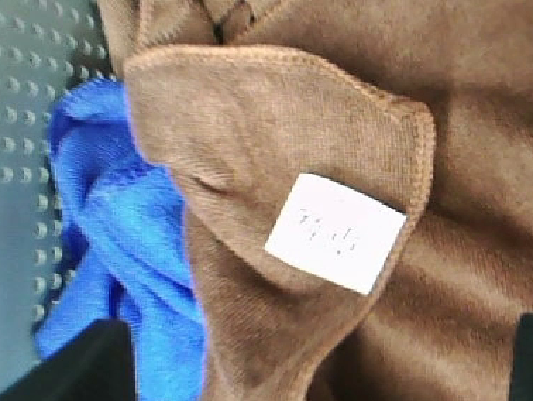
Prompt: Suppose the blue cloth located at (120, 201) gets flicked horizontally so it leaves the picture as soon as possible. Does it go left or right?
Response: left

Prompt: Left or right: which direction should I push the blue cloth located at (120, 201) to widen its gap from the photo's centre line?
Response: left

